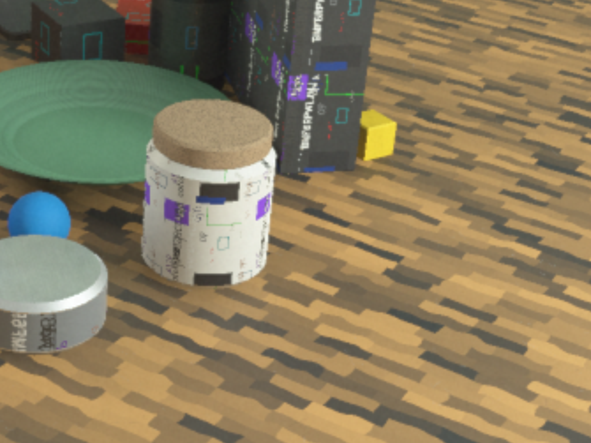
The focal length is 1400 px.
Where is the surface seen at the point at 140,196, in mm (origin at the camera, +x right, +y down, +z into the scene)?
(-108, -17, 972)

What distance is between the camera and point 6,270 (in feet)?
2.635

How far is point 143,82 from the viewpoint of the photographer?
3.625ft

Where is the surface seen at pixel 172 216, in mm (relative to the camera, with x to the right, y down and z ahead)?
(-75, -3, 848)

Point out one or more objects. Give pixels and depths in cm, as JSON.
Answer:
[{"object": "block", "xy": [374, 136], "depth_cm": 104.7}, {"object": "bottle", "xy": [191, 6], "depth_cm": 108.9}]

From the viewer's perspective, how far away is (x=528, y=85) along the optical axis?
47.75 inches

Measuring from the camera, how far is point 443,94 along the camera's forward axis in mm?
1180

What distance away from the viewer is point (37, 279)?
79.8cm

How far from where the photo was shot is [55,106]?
42.40 inches

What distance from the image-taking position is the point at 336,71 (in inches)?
39.09

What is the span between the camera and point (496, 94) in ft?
3.903
